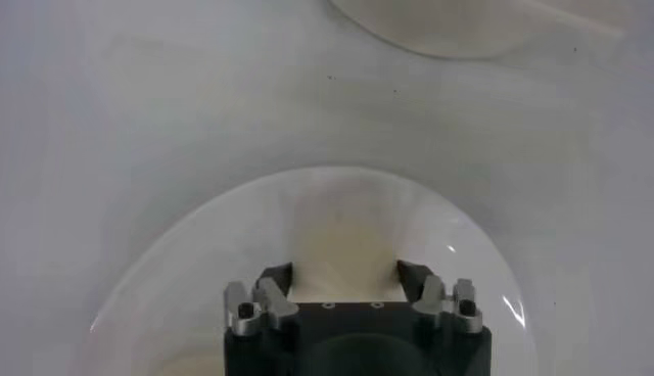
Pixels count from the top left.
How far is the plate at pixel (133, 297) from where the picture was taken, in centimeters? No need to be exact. Roughly 20cm.
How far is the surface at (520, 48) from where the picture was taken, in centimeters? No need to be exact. Roughly 28cm.
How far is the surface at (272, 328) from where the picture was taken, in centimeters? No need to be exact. Roughly 15cm.
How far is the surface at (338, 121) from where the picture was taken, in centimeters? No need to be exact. Roughly 25cm.
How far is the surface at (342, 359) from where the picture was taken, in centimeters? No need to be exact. Roughly 13cm.
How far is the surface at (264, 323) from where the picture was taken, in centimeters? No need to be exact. Roughly 15cm.
